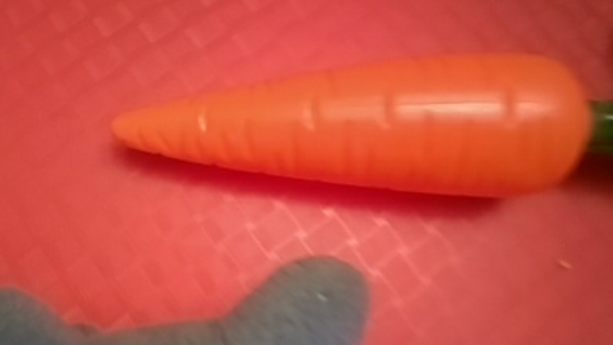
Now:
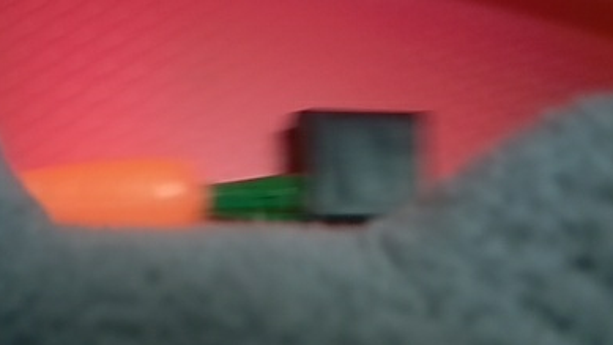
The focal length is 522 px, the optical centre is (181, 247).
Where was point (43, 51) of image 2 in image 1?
out of view
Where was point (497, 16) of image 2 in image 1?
out of view
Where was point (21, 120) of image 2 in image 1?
[259, 8]
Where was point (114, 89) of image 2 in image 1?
out of view
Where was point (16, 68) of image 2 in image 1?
out of view
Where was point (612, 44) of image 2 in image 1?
out of view
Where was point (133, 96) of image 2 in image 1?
out of view
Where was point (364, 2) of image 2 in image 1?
out of view
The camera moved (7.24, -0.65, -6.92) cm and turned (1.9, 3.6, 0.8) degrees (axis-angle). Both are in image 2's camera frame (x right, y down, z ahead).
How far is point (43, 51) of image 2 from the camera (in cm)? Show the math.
Same point in image 1: out of view, so can't triangulate
Depth: about 20.4 cm
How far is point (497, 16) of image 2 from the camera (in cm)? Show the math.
Same point in image 1: out of view, so can't triangulate
Depth: about 21.3 cm
